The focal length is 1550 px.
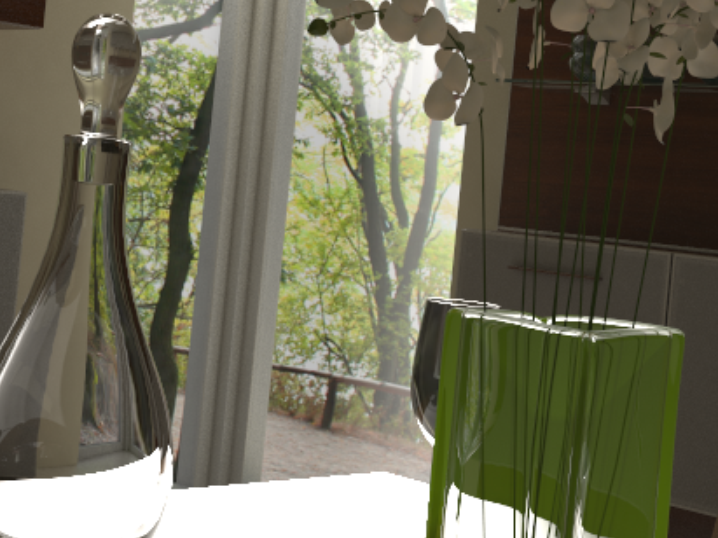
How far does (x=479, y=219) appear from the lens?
4485 millimetres

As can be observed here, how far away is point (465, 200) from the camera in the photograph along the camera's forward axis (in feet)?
14.8

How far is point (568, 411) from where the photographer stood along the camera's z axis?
0.94 meters

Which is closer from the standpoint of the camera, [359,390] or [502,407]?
[502,407]

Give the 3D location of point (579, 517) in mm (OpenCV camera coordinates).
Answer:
(128, 145, 941)

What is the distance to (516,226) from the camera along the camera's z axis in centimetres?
435

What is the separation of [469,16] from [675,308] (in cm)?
141

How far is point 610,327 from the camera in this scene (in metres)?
1.04

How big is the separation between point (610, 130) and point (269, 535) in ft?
9.52

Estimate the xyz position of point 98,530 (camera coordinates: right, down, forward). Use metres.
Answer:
(-0.18, 0.18, 1.07)

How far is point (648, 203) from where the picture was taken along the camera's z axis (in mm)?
4070

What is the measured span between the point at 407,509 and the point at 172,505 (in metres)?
0.26

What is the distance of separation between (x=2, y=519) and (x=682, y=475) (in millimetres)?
2728

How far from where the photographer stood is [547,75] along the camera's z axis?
14.1ft

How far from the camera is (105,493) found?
1068 mm

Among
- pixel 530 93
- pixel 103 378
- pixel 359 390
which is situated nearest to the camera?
pixel 103 378

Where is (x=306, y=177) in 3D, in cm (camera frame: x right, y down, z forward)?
(-17, -30, 512)

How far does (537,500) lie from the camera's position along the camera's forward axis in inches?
37.6

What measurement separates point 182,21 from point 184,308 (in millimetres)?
952

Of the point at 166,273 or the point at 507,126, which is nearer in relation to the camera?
the point at 507,126

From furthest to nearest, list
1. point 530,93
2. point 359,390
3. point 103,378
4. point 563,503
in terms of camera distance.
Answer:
1. point 359,390
2. point 530,93
3. point 103,378
4. point 563,503

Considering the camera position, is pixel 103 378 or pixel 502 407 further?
pixel 103 378

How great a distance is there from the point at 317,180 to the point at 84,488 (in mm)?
4051
